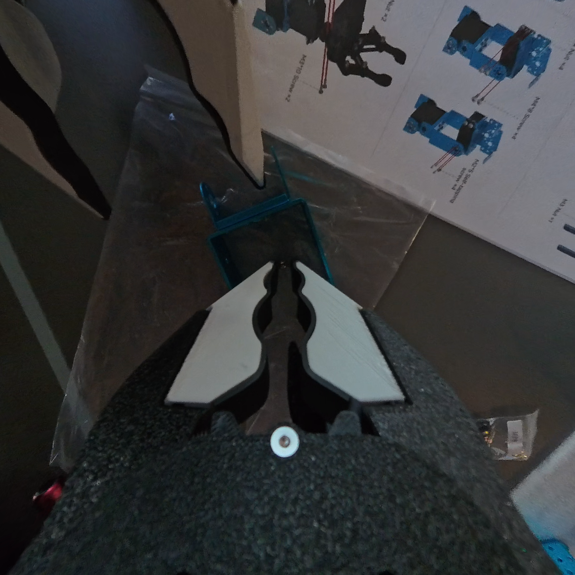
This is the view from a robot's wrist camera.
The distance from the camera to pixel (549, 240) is 5.8 inches.
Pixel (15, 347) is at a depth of 6.8 inches.
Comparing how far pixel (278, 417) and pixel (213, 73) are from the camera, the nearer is pixel (213, 73).
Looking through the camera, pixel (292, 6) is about 4.8 inches away.
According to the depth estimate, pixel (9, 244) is 6.1 inches from the camera.
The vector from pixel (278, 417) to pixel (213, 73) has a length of 7.9 inches.
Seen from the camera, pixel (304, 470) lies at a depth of 1.9 inches.
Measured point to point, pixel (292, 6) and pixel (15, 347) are 10.8 inches apart.
